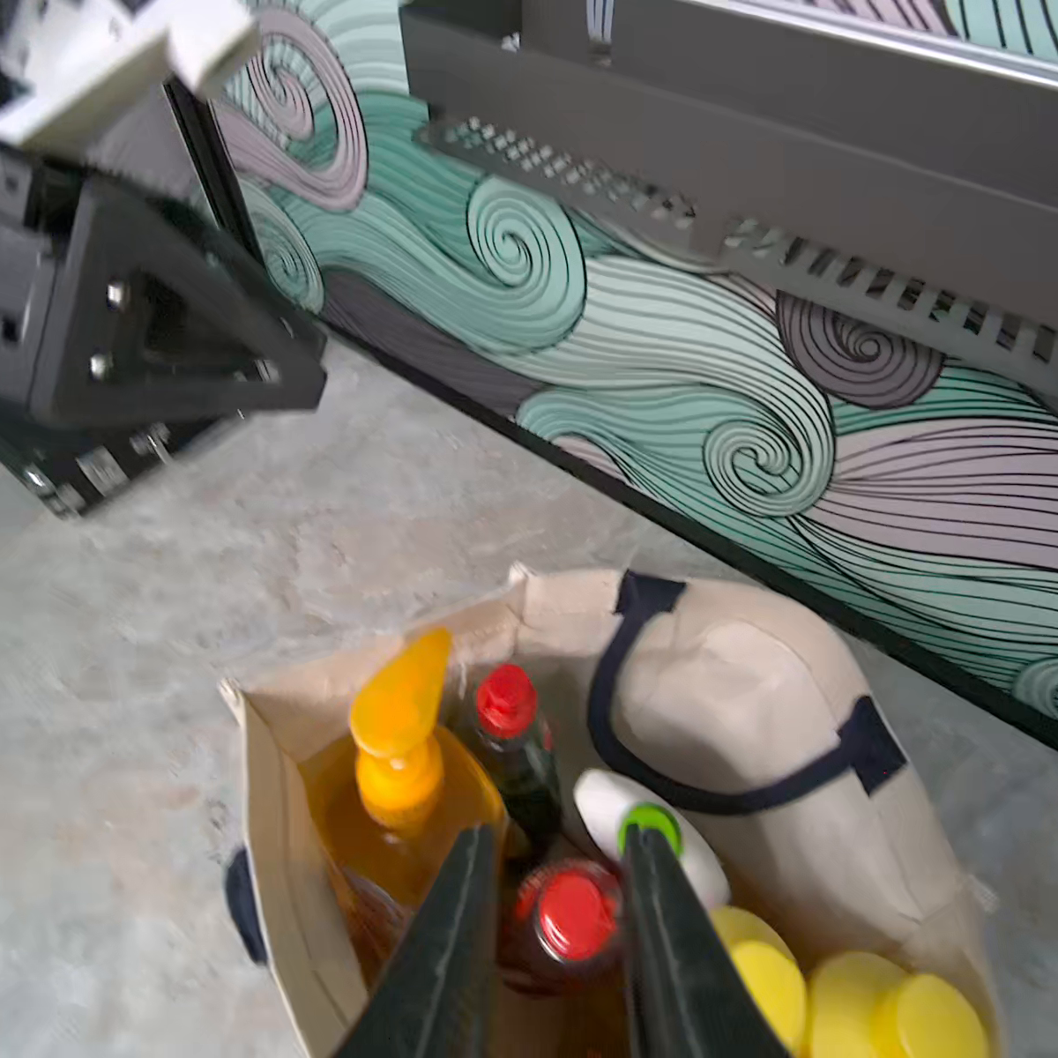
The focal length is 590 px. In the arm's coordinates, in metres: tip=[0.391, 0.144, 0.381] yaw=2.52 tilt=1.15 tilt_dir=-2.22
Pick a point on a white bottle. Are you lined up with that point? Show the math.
White bottle: at (610, 802)
Going straight down, the gripper lands at: (512, 1003)
Offset right in the picture ≈ 0.042 m
Offset up in the picture ≈ 0.066 m
Picture right, in the arm's axes = (cos(yaw), sin(yaw)) = (cos(2.52), sin(2.52)) = (-0.813, 0.582)
Picture up, in the arm's axes = (-sin(yaw), cos(yaw)) = (-0.582, -0.813)
Move = offset right · picture right + offset up · picture up = 0.042 · (-0.813, 0.582) + 0.066 · (-0.582, -0.813) = (-0.073, -0.029) m
Goal = tip + move = (0.391, 0.144) + (-0.073, -0.029) = (0.318, 0.115) m
Length of the move = √((-0.073)² + (-0.029)²) = 0.079 m
Lined up (within 0.02 m)? 0.079 ≥ 0.02, so no
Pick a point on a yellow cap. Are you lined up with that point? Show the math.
Yellow cap: at (392, 718)
Going straight down, the gripper lands at: (512, 1003)
Offset right in the picture ≈ -0.053 m
Offset up in the picture ≈ 0.070 m
Picture right, in the arm's axes = (cos(yaw), sin(yaw)) = (cos(2.52), sin(2.52)) = (-0.813, 0.582)
Picture up, in the arm's axes = (-sin(yaw), cos(yaw)) = (-0.582, -0.813)
Move = offset right · picture right + offset up · picture up = -0.053 · (-0.813, 0.582) + 0.070 · (-0.582, -0.813) = (0.002, -0.088) m
Goal = tip + move = (0.391, 0.144) + (0.002, -0.088) = (0.393, 0.056) m
Length of the move = √(0.002² + (-0.088)²) = 0.088 m
Lined up (within 0.02 m)? 0.088 ≥ 0.02, so no
